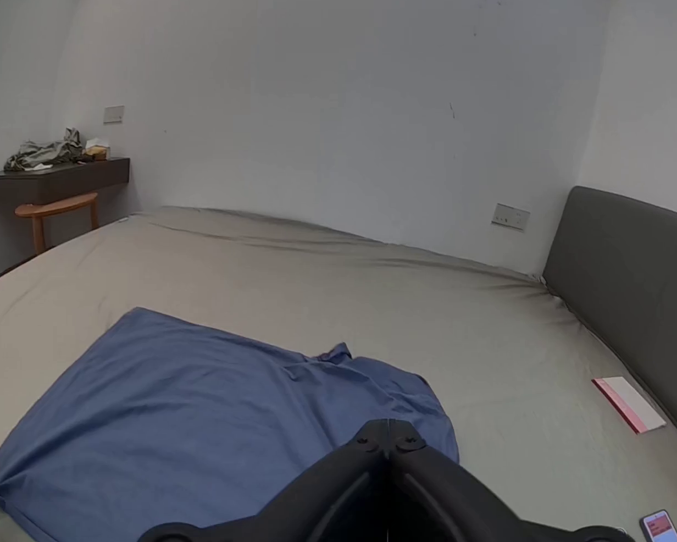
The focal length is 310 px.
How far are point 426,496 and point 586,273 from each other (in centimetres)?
128.1

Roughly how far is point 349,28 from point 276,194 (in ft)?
2.72

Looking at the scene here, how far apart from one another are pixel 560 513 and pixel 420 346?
0.46 m

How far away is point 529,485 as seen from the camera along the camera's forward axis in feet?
1.10

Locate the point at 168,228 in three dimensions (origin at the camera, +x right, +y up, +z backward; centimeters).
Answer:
(-70.8, 18.1, -117.9)

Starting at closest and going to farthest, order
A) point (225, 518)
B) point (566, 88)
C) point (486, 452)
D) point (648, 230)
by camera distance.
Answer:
point (225, 518) < point (486, 452) < point (648, 230) < point (566, 88)

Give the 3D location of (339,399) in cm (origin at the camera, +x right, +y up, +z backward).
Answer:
(-0.2, -20.7, -47.6)

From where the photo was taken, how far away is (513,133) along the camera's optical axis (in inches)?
45.27

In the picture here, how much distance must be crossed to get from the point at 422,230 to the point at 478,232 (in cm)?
26.6

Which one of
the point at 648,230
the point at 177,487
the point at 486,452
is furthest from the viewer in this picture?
the point at 648,230

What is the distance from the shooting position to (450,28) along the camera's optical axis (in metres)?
1.03

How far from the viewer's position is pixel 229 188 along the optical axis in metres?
1.44

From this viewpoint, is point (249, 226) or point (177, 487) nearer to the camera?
point (177, 487)

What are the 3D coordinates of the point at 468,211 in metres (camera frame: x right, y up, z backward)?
(0.579, 0.278, -1.308)

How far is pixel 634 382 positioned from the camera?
562 millimetres

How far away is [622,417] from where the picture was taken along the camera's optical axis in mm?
453

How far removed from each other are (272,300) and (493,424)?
57.6 centimetres

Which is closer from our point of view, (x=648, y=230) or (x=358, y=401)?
(x=358, y=401)

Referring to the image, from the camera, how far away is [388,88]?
1.18 metres

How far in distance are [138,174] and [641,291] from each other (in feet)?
7.50

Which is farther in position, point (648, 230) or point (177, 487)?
point (648, 230)

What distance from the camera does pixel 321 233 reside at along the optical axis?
4.397 feet

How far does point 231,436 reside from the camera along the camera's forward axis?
15.60 inches
